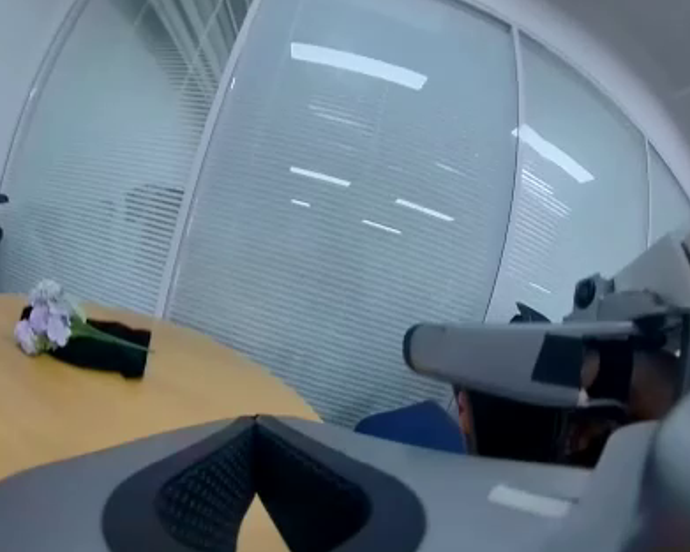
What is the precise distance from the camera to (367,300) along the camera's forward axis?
0.903 metres

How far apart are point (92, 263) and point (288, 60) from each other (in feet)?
3.555

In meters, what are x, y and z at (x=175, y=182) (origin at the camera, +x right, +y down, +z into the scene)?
(-0.562, -0.340, 0.760)

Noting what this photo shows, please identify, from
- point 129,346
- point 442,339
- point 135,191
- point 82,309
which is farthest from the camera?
point 135,191

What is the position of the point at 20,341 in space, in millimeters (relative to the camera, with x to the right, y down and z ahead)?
(-577, 123, 237)

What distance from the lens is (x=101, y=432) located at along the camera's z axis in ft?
0.744

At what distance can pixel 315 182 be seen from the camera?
33.91 inches

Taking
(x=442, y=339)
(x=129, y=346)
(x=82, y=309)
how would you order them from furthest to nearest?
(x=129, y=346) → (x=82, y=309) → (x=442, y=339)

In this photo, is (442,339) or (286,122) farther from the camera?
(286,122)

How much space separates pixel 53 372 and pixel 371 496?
0.552m

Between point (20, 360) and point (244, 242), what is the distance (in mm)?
696

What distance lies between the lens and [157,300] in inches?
29.63

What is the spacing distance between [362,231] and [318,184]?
213mm

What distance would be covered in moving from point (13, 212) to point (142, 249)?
825mm

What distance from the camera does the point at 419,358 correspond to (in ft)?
0.403

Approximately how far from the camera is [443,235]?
95.1 cm

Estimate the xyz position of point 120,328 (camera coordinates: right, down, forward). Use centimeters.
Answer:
(-54.2, 13.4, 48.8)

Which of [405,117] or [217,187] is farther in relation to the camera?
[405,117]

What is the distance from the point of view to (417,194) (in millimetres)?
930

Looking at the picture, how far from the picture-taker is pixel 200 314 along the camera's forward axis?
0.797 m

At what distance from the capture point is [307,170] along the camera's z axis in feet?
2.807

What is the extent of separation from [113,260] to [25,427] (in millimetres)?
769

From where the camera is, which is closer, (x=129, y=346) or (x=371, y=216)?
(x=129, y=346)
